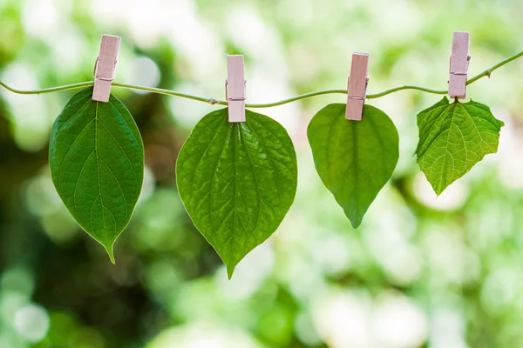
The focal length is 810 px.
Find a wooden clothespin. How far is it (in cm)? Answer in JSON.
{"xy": [357, 86], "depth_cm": 43.0}
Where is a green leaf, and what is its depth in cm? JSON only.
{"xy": [98, 164], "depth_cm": 43.8}
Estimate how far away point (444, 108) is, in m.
0.442
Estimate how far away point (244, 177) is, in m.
0.445
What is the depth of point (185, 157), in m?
0.442
